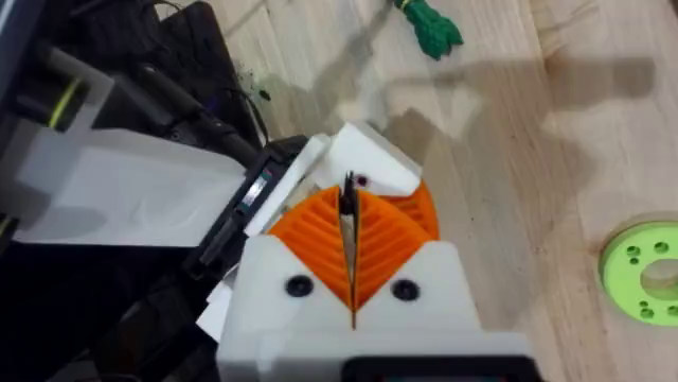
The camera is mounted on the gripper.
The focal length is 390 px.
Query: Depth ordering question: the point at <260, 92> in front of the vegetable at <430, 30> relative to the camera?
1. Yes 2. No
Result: 2
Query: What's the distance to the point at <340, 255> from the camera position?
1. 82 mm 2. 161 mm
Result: 2
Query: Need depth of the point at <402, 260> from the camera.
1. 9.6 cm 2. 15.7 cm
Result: 2
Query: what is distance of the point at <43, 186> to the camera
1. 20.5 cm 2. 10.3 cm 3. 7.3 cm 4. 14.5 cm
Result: 4
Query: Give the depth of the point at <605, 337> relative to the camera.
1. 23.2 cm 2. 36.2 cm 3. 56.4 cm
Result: 2
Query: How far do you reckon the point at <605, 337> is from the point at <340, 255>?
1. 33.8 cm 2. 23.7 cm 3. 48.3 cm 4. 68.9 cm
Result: 1
